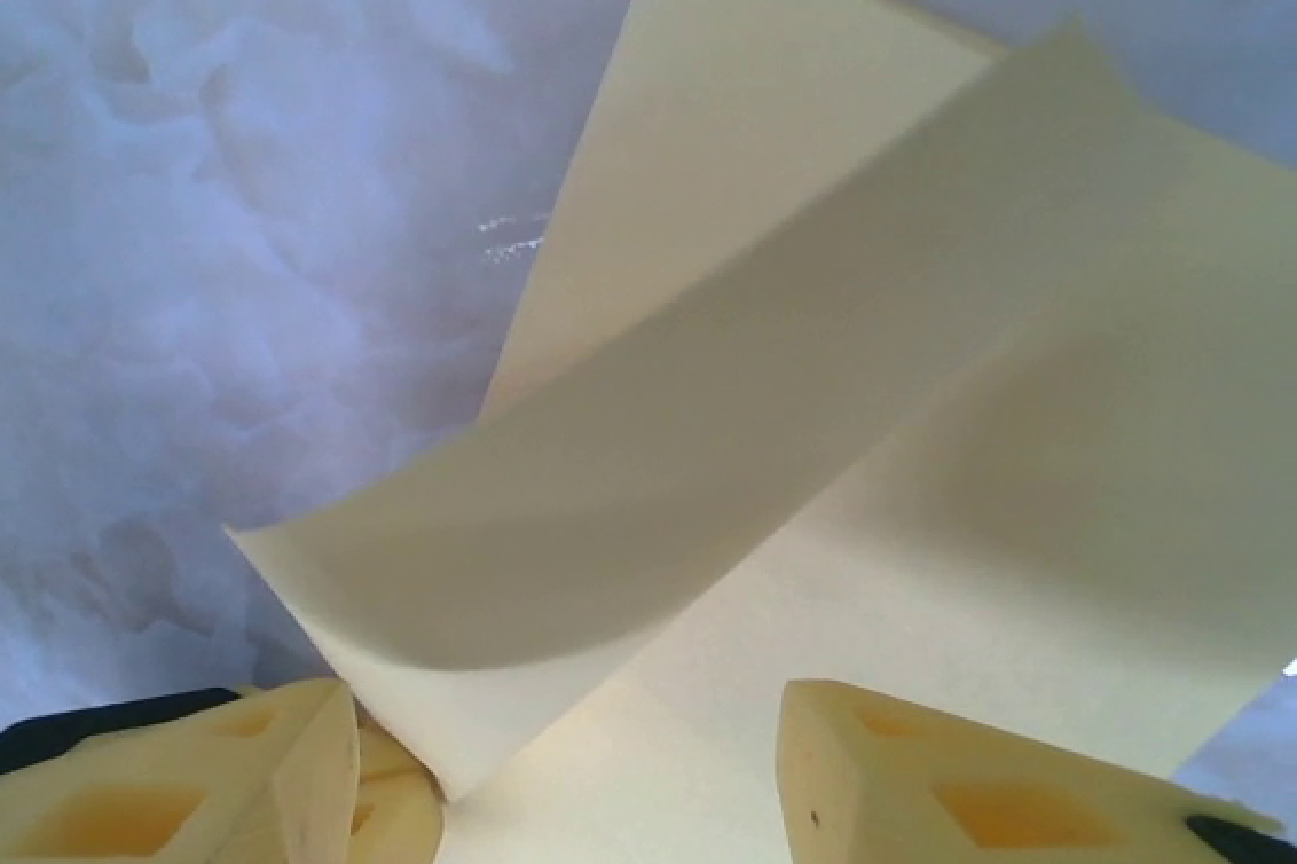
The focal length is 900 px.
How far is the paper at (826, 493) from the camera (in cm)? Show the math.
Physical size ≈ 9.3 cm
Edges: (529, 286), (1190, 747)
Size in pixels = √((1190 - 529)² + (747 - 286)²) = 806 px
Distance = focal length · physical size / size in pixels = 900 · 9.3 / 806 = 10.4 cm
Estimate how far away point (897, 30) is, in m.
0.09
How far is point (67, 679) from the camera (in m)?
0.22
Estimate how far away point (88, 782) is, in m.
0.07
